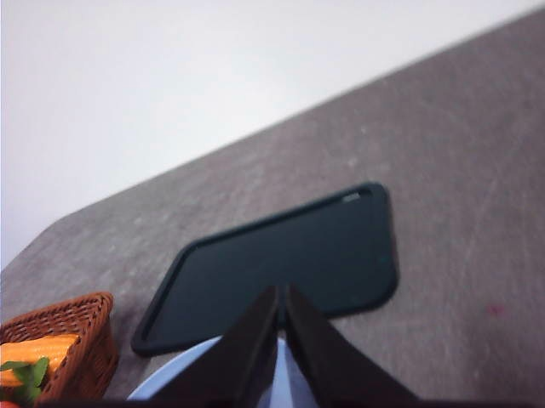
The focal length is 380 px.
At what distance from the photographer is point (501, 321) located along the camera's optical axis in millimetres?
228

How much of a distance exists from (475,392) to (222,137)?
2.210 ft

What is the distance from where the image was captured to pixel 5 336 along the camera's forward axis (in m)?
0.421

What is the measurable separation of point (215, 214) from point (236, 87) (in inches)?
11.76

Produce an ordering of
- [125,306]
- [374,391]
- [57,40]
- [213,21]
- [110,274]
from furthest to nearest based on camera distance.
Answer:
1. [57,40]
2. [213,21]
3. [110,274]
4. [125,306]
5. [374,391]

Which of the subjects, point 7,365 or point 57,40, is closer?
point 7,365

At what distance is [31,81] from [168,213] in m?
0.448

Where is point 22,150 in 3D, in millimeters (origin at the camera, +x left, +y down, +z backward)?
(596, -123, -896)

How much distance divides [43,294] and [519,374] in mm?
665

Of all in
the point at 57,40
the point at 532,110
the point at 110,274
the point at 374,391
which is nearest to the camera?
the point at 374,391

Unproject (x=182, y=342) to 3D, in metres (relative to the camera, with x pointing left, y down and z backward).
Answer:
(0.087, 0.124, -0.344)

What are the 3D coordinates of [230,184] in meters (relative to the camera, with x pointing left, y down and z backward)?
(0.079, -0.029, -0.612)

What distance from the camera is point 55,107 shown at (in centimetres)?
82.0

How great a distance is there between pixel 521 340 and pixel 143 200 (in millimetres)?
694

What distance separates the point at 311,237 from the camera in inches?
14.90

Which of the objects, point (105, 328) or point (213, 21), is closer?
point (105, 328)

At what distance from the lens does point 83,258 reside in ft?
2.198

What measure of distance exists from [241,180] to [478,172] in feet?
1.149

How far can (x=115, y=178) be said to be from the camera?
899 millimetres

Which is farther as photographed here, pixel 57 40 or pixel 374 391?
pixel 57 40

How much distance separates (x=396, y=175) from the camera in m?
0.404

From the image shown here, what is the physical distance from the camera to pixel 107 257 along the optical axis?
619mm

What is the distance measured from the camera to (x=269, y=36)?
0.671 metres
